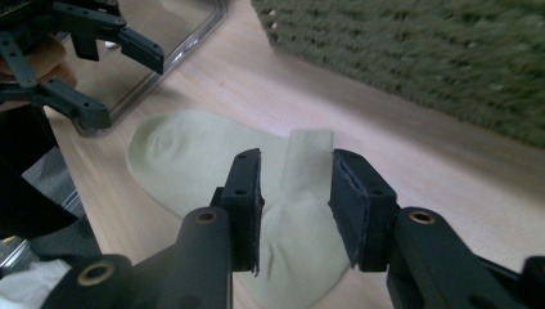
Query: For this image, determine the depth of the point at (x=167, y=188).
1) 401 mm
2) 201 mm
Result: 2) 201 mm
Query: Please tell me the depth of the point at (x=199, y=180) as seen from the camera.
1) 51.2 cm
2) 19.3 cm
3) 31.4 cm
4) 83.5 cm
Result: 2) 19.3 cm
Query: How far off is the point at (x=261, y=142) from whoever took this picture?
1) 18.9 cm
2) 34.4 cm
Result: 1) 18.9 cm
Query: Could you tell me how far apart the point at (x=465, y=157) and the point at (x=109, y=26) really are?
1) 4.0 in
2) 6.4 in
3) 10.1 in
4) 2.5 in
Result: 3) 10.1 in
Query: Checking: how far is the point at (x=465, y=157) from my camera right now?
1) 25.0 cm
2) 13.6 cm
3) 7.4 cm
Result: 2) 13.6 cm
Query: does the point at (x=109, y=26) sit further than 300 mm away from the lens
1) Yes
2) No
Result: 2) No
